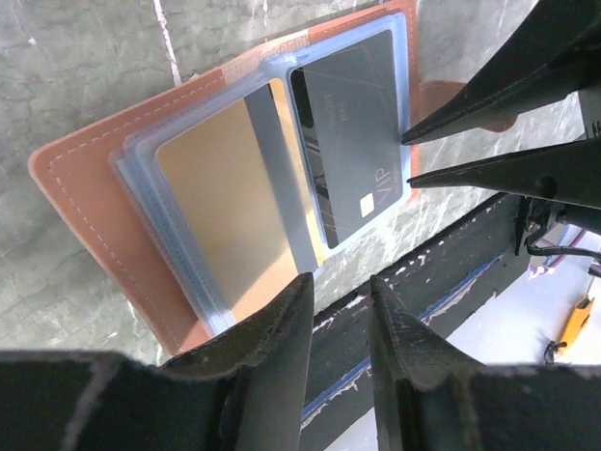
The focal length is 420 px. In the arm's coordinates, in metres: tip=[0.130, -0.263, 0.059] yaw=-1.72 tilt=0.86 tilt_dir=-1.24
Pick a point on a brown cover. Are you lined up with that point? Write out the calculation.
Brown cover: pixel (70, 169)
Going straight down, the gripper lands at: (278, 244)
Offset right in the picture ≈ -0.061 m
Offset up in the picture ≈ 0.047 m
Picture right, in the arm's axes = (cos(yaw), sin(yaw)) = (cos(-1.72), sin(-1.72)) = (-0.149, -0.989)
Picture up, in the arm's axes = (-sin(yaw), cos(yaw)) = (0.989, -0.149)
Move = offset right * picture right + offset up * picture up = -0.061 * (-0.149, -0.989) + 0.047 * (0.989, -0.149) = (0.056, 0.053) m
Goal = tip + move = (0.130, -0.263) + (0.056, 0.053) = (0.186, -0.210) m
Distance to move = sqrt(0.056^2 + 0.053^2) = 0.077 m
Lined up (within 0.02 m)? 0.077 >= 0.02, so no
